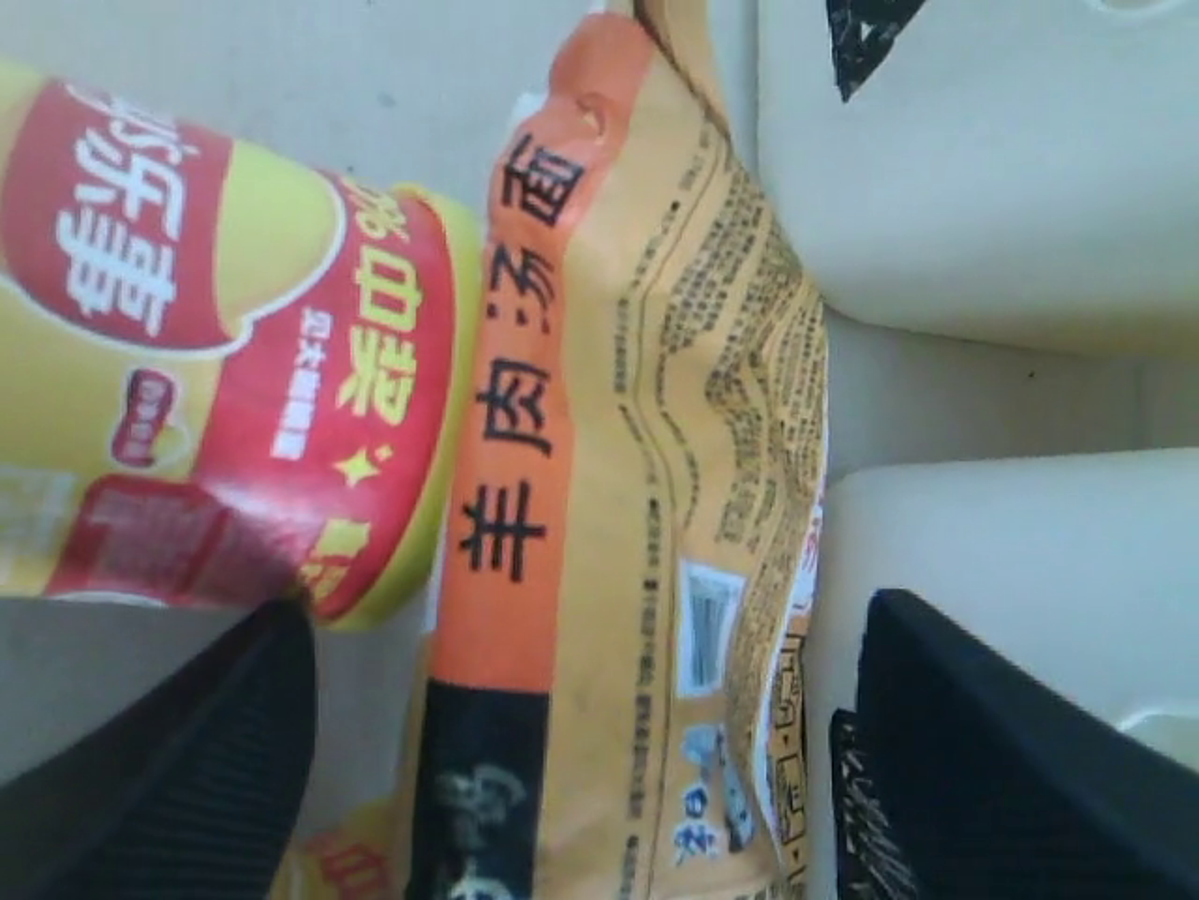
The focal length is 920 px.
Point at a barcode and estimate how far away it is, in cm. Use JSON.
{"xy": [697, 666], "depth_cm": 12.1}
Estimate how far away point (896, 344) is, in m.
0.293
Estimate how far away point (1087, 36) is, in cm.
17.4
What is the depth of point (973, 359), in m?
0.320
